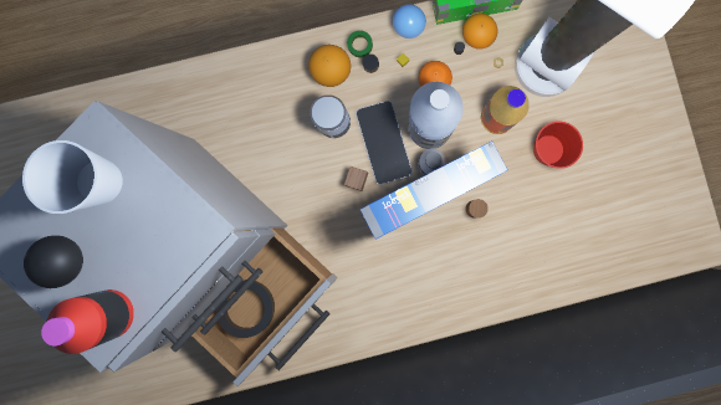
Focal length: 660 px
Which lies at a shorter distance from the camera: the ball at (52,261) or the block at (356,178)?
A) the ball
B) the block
A
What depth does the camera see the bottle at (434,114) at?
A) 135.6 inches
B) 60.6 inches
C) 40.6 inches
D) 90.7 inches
C
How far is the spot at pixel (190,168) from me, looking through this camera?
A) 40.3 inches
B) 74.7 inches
A
